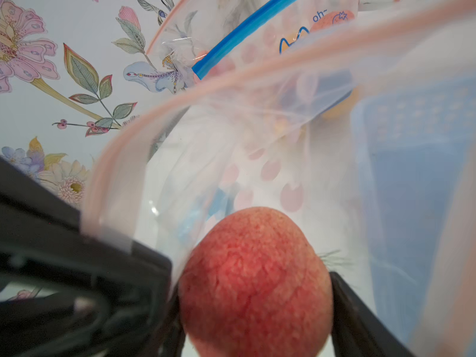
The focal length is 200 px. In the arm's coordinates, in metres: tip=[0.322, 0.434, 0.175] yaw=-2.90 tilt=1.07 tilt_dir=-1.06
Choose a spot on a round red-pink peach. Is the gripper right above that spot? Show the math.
Round red-pink peach: pixel (256, 278)
Where the gripper would land: (258, 285)
Error right in the image ≈ 0.012 m
Error up in the image ≈ 0.000 m
Image right, in the arm's axes = (cos(yaw), sin(yaw)) = (cos(-2.90), sin(-2.90)) = (-0.971, -0.239)
Image up, in the arm's axes = (-sin(yaw), cos(yaw)) = (0.239, -0.971)
Move = error right × image right + error up × image up = 0.012 × (-0.971, -0.239) + 0.000 × (0.239, -0.971) = (-0.012, -0.003) m
New position = tip + move = (0.322, 0.434) + (-0.012, -0.003) = (0.310, 0.431) m
Length of the move = √((-0.012)² + (-0.003)²) = 0.012 m
Lined up (within 0.02 m)? 0.012 < 0.02, so yes
